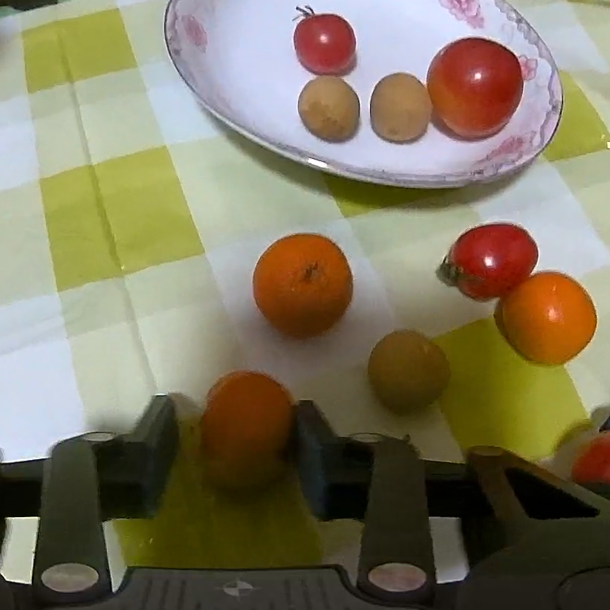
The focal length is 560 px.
If the camera image were flipped horizontally, on which side of the tangerine seen at (302,284) would the tomato seen at (475,76) appear, left or right?
1) right 2) left
2
In pixel coordinates with the origin at the top-left and y increasing downward, which has the larger y value: the tangerine seen at (302,284) or the tomato seen at (475,76)?
1) the tangerine 2) the tomato
1
If a detector's box slid from the tangerine seen at (302,284) onto the tomato seen at (475,76) by mistake, did it slide left or right?
1) right 2) left
1
